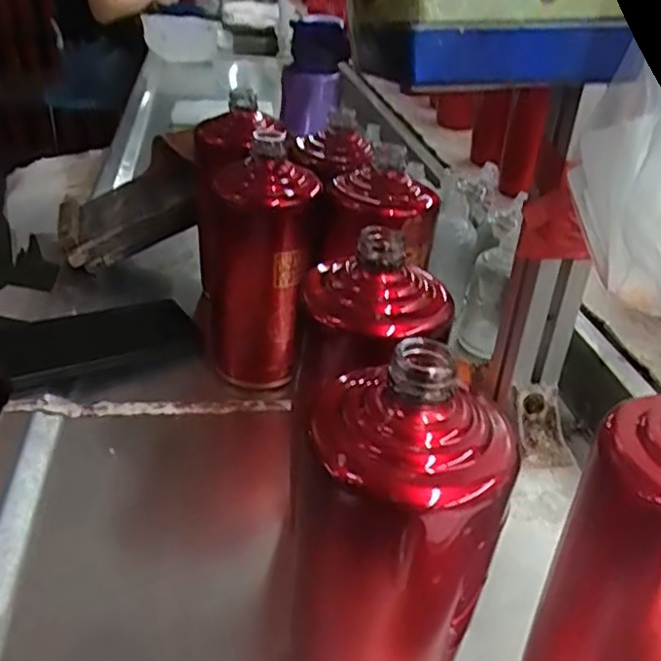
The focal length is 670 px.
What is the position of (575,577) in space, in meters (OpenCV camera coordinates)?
(0.108, 0.109, 0.294)

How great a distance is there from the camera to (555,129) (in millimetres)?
431

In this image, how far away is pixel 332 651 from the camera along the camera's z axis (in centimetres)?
30.2

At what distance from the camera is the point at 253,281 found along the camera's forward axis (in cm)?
51.9

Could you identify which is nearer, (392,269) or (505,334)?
(392,269)

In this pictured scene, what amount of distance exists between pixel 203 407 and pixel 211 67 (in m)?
1.75

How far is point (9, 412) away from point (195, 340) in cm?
14.9

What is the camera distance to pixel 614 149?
378 mm

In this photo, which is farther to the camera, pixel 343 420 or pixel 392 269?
pixel 392 269

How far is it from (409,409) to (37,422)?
0.34 m

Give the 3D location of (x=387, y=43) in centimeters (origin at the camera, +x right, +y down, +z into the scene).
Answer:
(3.5, -17.5, 40.6)

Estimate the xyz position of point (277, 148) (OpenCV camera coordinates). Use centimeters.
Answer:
(-3.8, -13.2, 48.2)

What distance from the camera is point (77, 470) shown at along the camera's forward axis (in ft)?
1.55

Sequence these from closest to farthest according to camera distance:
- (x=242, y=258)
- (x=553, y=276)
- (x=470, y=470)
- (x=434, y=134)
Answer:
(x=470, y=470), (x=553, y=276), (x=242, y=258), (x=434, y=134)

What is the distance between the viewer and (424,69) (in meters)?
0.34

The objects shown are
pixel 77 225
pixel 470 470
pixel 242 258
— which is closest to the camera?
pixel 470 470

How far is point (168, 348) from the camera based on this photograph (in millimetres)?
553

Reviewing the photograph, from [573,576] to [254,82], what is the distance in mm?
1939

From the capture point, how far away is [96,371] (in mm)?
529

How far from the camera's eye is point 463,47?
348mm

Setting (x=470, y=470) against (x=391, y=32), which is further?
(x=391, y=32)

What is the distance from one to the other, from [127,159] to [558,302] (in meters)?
0.75

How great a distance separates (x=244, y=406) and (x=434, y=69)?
0.961 feet
